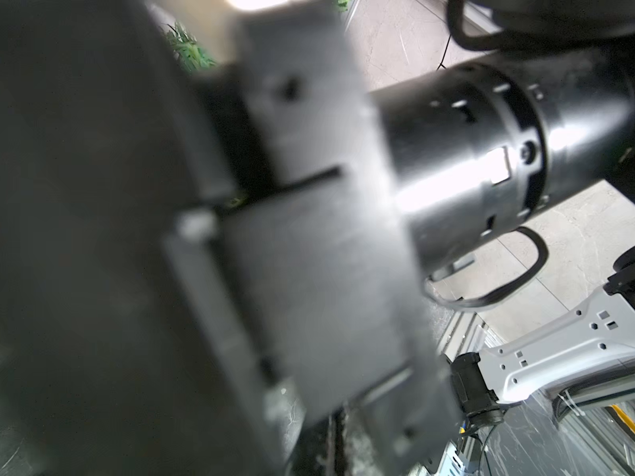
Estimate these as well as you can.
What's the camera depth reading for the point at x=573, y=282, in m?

I'd say 0.535 m.

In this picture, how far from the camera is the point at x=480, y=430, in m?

It's 0.479 m away.

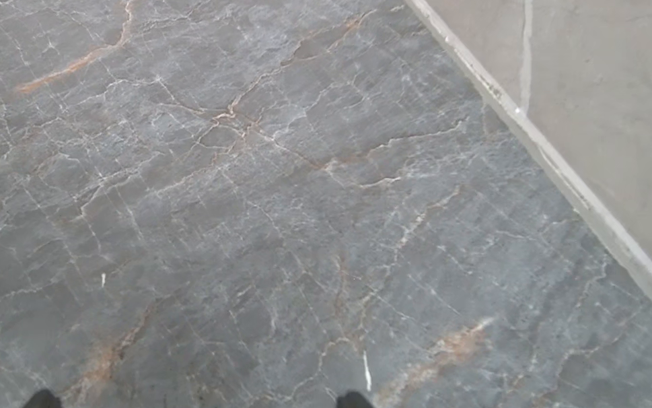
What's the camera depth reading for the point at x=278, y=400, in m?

I'd say 0.207 m.

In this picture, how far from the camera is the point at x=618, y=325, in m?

It's 0.276 m away.

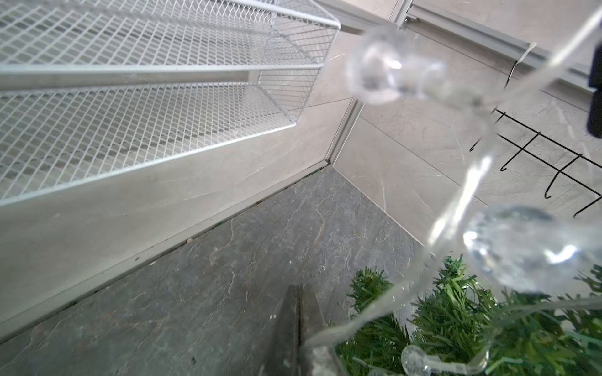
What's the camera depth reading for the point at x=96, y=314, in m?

I'd say 0.315 m.

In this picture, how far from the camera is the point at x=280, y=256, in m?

It's 0.470 m away.

